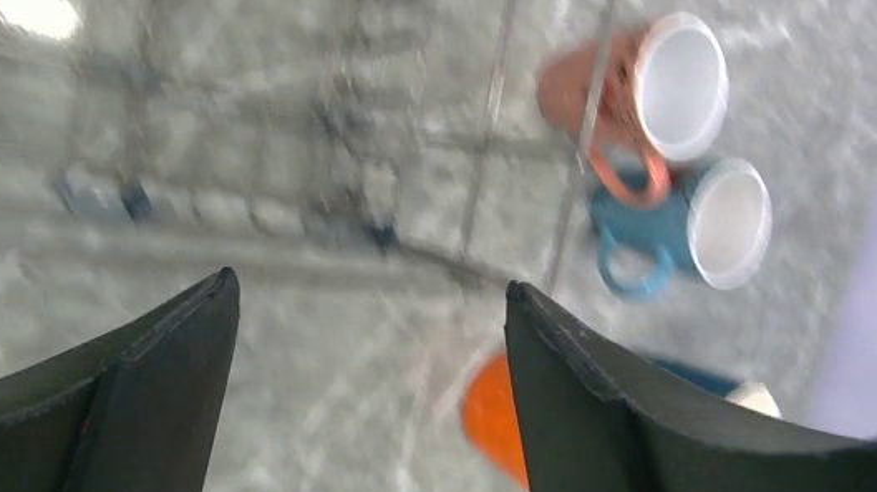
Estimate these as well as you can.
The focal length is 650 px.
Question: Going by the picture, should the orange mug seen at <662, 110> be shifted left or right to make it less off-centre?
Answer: left

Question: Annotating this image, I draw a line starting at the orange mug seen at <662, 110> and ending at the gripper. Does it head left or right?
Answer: left

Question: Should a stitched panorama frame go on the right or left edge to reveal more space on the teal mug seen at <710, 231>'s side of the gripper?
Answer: right

